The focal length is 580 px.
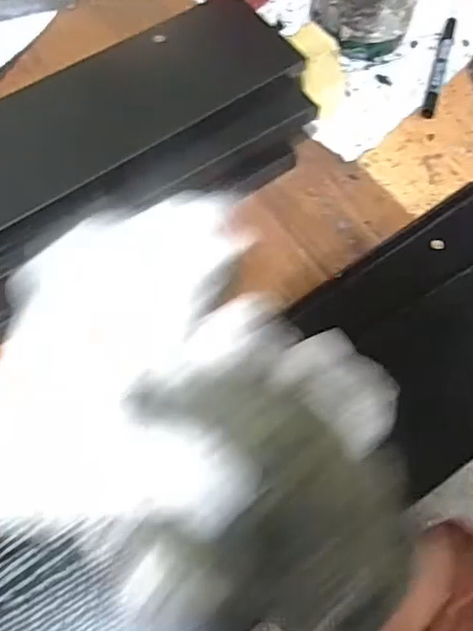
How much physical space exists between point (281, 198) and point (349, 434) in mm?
250

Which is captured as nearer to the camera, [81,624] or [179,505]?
[179,505]

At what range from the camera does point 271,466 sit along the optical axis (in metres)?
0.209

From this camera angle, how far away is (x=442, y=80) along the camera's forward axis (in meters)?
0.532

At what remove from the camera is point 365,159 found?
500mm

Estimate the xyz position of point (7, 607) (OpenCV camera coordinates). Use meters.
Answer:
(-0.116, 0.148, 0.314)

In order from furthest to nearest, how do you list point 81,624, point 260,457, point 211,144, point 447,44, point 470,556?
point 447,44 > point 211,144 > point 81,624 > point 470,556 > point 260,457

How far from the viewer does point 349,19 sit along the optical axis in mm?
510

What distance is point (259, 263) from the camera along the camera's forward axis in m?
0.458

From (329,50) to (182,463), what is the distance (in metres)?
0.391

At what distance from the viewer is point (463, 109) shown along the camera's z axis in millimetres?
527

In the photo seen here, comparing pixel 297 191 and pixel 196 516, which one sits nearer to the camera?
pixel 196 516

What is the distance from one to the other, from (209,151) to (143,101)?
6.1cm

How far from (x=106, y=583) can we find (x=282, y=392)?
0.135m

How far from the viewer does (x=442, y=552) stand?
0.856 ft

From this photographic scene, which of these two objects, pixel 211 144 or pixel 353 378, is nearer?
pixel 353 378

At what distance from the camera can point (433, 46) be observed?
55.6 cm

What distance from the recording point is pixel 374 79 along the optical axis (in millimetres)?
532

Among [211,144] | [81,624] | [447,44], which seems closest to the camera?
[81,624]

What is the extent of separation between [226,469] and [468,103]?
1.527ft

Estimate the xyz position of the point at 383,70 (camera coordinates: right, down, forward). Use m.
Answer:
(0.143, -0.237, 0.541)

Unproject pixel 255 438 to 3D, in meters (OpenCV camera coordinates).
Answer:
(0.007, 0.043, 0.211)

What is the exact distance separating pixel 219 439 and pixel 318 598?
68mm
